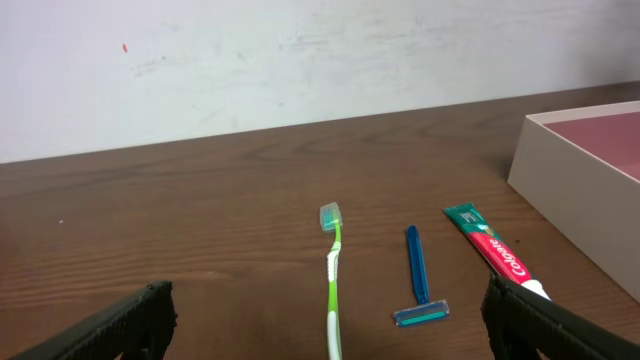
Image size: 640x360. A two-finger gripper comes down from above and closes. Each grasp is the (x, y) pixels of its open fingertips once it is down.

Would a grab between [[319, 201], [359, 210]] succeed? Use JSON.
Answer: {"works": false, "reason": "slips"}

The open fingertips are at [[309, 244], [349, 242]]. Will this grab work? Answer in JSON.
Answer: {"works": false, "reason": "misses"}

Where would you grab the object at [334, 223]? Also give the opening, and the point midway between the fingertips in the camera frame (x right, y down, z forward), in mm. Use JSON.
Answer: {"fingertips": [[312, 222], [350, 219]], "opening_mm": 44, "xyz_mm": [10, 46, 374]}

